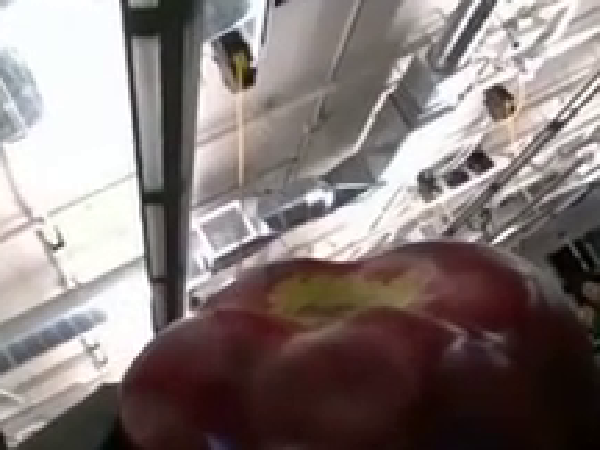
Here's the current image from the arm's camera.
Using depth, how far is the point at (412,134) from the point at (262,162)?
approx 0.99 metres
how far away is the point at (454,148) from the camera in this shot
6.02 metres, roughly.
Checking: how far is the point at (262,162) from my camera right now?
I'd say 5.84 metres.
distance camera the point at (343,362)
Close to 0.09 metres.
What is the distance between the point at (520,387) and the point at (326,220), measured point to point?
The distance is about 5.90 metres.
Need the farther of the point at (520,387) and the point at (326,220) from the camera.
Farther: the point at (326,220)
Let me know whether the point at (76,434) is farther from the camera than 0.2 metres.
no
does the point at (412,134) sit further than 7.5 metres away from the lens
no
